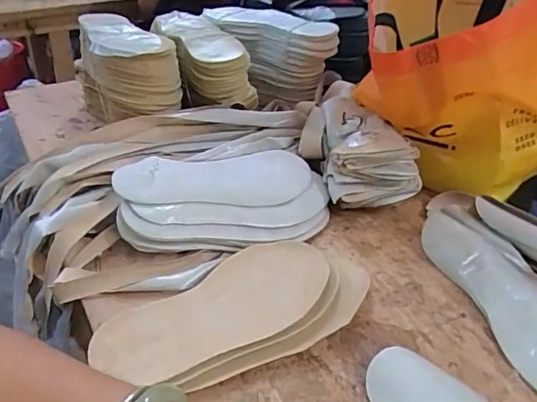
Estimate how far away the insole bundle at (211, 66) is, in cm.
75.6
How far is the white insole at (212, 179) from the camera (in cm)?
55.0
